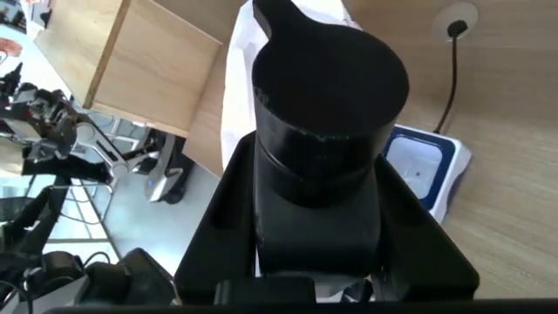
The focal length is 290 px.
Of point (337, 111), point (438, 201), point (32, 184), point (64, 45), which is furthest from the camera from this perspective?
point (32, 184)

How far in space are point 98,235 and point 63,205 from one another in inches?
21.55

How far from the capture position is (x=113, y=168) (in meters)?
1.762

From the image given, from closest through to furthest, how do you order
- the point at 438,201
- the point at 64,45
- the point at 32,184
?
the point at 438,201
the point at 64,45
the point at 32,184

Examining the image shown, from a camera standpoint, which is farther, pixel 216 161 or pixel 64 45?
pixel 64 45

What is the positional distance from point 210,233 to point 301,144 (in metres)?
0.039

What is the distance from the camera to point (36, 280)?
0.440m

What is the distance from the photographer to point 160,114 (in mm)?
770

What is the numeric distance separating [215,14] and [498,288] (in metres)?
0.782

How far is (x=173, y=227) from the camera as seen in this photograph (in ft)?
6.818

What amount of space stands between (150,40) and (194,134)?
0.253 m

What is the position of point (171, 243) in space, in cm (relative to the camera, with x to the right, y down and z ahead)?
(-77.6, 63.3, 205.0)

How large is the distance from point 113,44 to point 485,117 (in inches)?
28.63

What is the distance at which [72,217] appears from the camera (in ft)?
8.990

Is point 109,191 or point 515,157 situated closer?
point 515,157

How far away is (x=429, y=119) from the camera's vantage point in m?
0.407

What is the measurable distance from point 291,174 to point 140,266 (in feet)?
1.974

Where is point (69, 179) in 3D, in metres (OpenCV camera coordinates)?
(-1.887, 0.207, 2.541)

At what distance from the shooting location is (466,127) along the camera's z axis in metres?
0.374

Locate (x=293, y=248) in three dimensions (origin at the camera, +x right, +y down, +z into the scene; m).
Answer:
(0.004, 0.025, 0.077)

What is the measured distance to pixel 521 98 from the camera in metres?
0.342

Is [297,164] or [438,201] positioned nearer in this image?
[297,164]

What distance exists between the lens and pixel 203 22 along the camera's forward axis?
722mm
